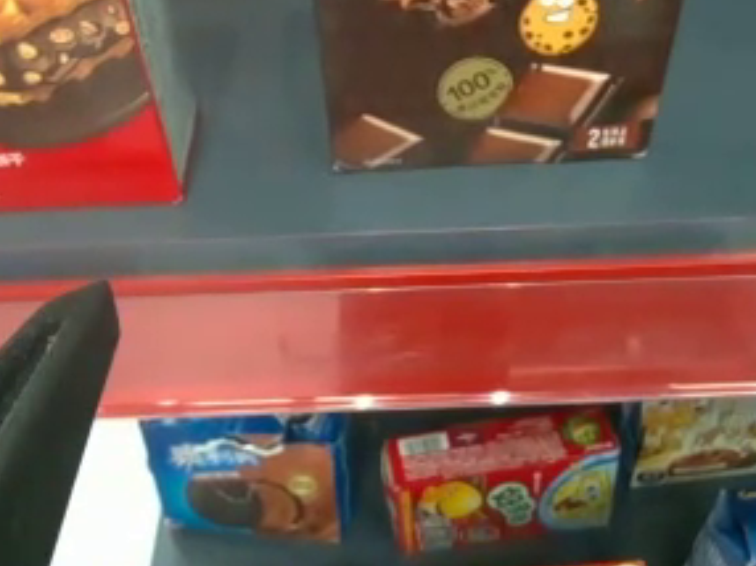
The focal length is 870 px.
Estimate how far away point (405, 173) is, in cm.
24.2
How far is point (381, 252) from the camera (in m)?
0.227
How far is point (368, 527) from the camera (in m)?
0.622
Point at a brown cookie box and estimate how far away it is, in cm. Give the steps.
Location: (392, 43)
Opposite edges: (321, 27), (675, 27)
Span in pixels = 675 − 321 = 354 px
Actual span ≈ 8.7 cm
Distance = focal length × actual span ÷ span in pixels = 870 × 8.7 ÷ 354 = 21.4 cm
